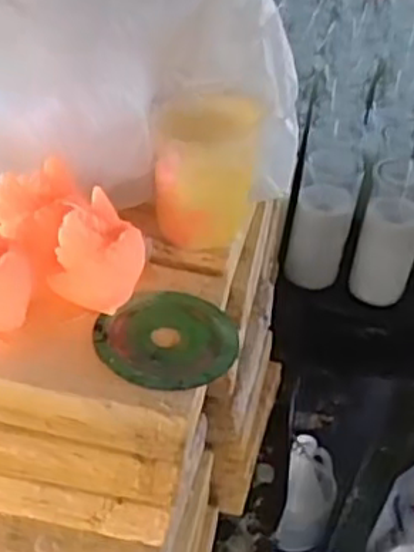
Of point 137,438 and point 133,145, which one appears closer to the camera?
point 137,438

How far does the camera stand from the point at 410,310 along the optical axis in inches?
42.07

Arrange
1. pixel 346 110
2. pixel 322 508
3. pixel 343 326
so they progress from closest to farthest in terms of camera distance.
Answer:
1. pixel 343 326
2. pixel 346 110
3. pixel 322 508

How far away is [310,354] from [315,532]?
0.549 metres

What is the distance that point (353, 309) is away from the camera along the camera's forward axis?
1056 mm

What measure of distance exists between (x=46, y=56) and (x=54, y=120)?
0.138ft

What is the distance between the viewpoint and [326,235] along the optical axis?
1.037 meters

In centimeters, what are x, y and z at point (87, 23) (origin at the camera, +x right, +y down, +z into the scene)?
(-7.6, -15.9, 51.3)

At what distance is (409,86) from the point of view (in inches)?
50.53

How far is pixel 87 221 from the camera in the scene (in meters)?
0.516

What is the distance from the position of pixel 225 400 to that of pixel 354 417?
2.997 feet

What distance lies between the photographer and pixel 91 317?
0.530m

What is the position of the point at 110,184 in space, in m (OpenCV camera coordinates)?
(-0.072, -0.068, 0.594)

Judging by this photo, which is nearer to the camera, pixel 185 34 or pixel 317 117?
pixel 185 34

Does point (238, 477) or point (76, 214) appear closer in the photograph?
point (76, 214)

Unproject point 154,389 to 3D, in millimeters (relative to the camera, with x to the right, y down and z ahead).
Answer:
(-33, 70, 491)

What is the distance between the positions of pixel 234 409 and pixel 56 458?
0.205m

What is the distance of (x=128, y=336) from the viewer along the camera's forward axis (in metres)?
0.524

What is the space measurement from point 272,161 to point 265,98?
0.149 feet

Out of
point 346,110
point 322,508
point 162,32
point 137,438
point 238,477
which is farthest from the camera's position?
point 322,508

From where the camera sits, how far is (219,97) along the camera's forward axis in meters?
0.586

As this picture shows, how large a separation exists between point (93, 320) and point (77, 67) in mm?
163

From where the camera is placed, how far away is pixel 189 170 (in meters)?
0.544
